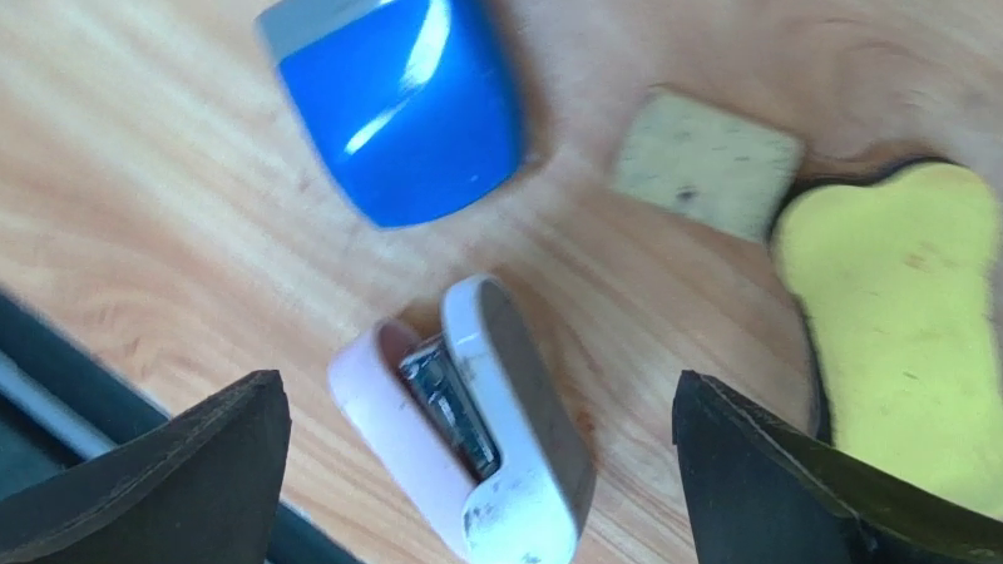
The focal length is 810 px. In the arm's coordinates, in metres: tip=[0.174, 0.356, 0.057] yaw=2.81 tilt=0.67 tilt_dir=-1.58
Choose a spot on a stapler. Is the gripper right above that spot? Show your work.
Stapler: pixel (492, 453)
Going straight down, the gripper lands at: (495, 366)
Gap right in the image ≈ -0.002 m
Gap up in the image ≈ -0.020 m
Image right, in the arm's axes = (cos(yaw), sin(yaw)) = (cos(2.81), sin(2.81)) = (-0.946, 0.326)
Image up, in the arm's axes = (-sin(yaw), cos(yaw)) = (-0.326, -0.946)
Move = gap right × image right + gap up × image up = -0.002 × (-0.946, 0.326) + (-0.020) × (-0.326, -0.946) = (0.008, 0.018) m
Target = tip + move = (0.174, 0.356) + (0.008, 0.018) = (0.182, 0.374) m
Length of the move = √(0.008² + 0.018²) = 0.01970 m
Lined up (within 0.02 m)? 0.01970 < 0.02, so yes
